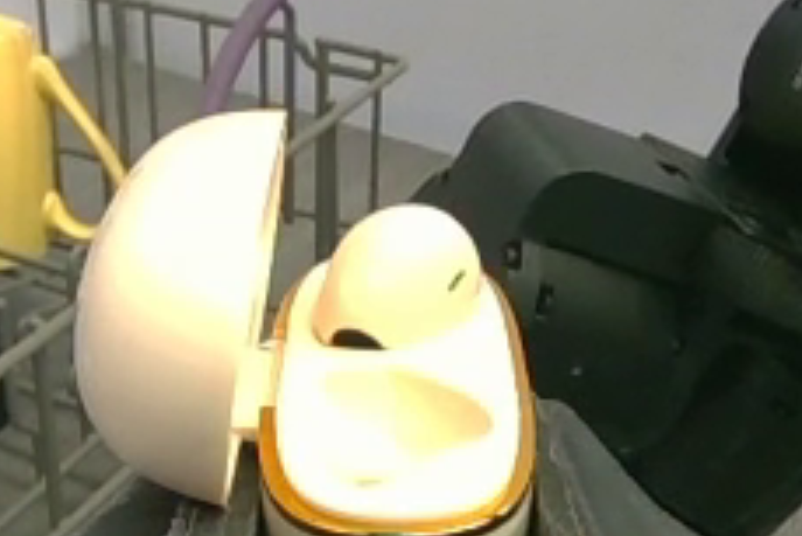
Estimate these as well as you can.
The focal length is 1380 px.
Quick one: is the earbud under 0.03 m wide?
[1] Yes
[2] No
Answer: [1] Yes
